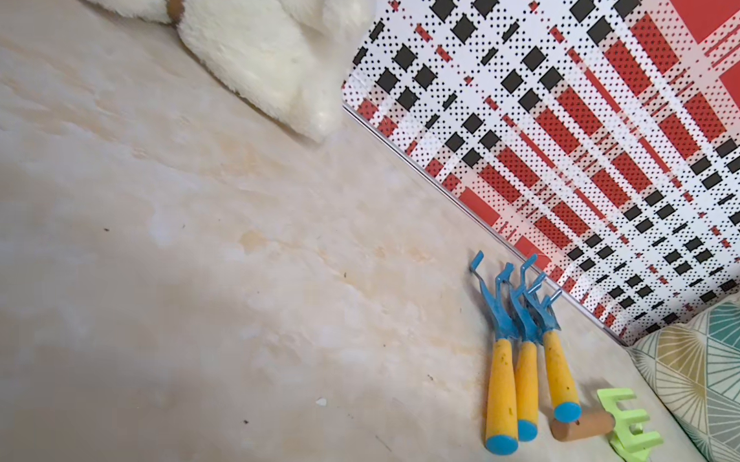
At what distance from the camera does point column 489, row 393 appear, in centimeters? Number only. 34.5
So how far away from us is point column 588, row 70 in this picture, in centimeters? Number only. 48.6
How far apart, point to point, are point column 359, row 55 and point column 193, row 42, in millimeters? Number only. 215
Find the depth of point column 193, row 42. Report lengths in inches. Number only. 14.5
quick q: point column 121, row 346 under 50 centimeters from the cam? Yes
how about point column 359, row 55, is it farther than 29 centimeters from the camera Yes
